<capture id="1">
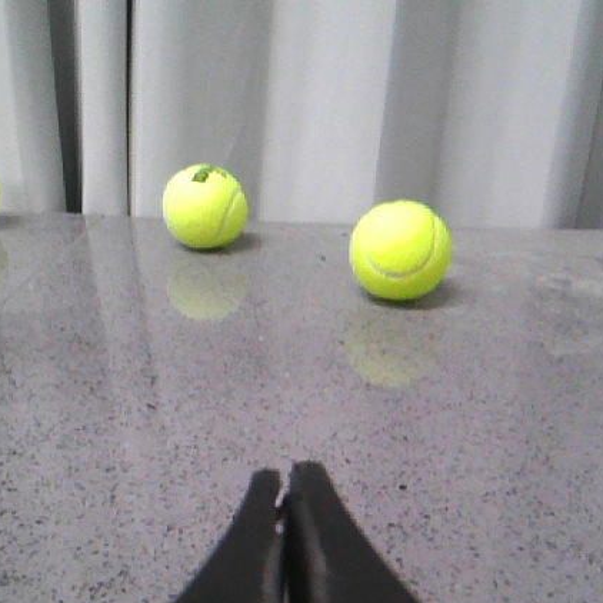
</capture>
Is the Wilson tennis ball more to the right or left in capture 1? Right.
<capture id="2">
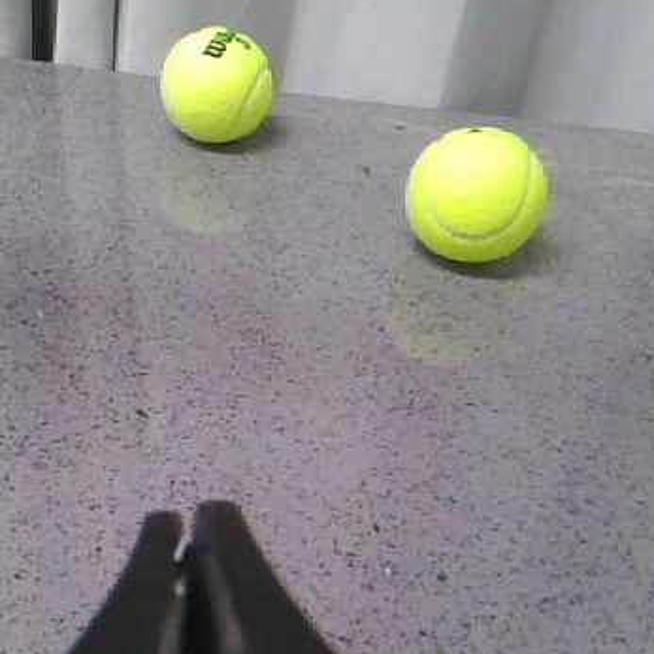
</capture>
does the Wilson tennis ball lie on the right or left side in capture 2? Right.
